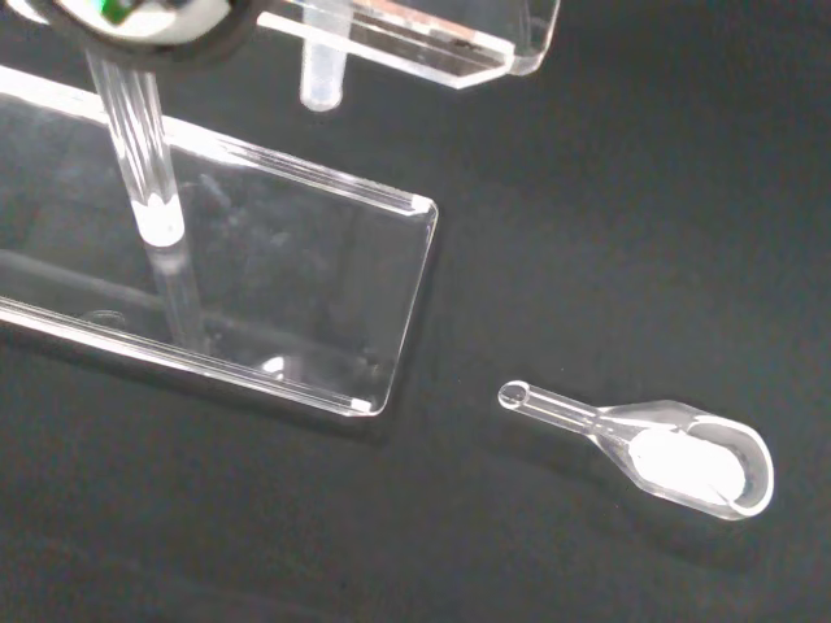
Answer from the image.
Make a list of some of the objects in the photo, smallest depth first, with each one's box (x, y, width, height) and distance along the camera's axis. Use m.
1. white powder: [131, 193, 53, 54]; 0.290 m
2. clear glass weighing funnel: [499, 382, 275, 138]; 0.302 m
3. white powder: [628, 430, 117, 75]; 0.302 m
4. clear plastic tray: [0, 66, 438, 351]; 0.309 m

